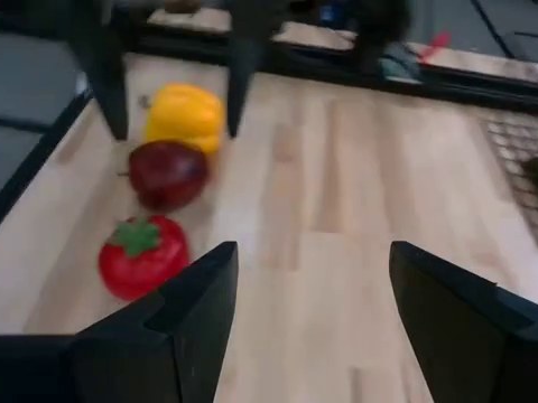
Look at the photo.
**Question:** Cropping away the half of the image with the red tomato at column 145, row 252, which half would be kept, right or left? Answer in JSON.
**Answer:** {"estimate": "right"}

**Question:** Which image half, right or left, should the arm drop a lid in so it shares a side with the red tomato at column 145, row 252? Answer in JSON.
**Answer:** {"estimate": "left"}

**Question:** Of two statements, 'the yellow pepper at column 184, row 121 is left of the centre' and 'the yellow pepper at column 184, row 121 is right of the centre', which is true, the second or the first? Answer in JSON.
**Answer:** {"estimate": "the first"}

**Question:** With y pointing up, when moving the mouse from the yellow pepper at column 184, row 121 to the red tomato at column 145, row 252, is the vertical offset positive or negative? Answer in JSON.
**Answer:** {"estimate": "negative"}

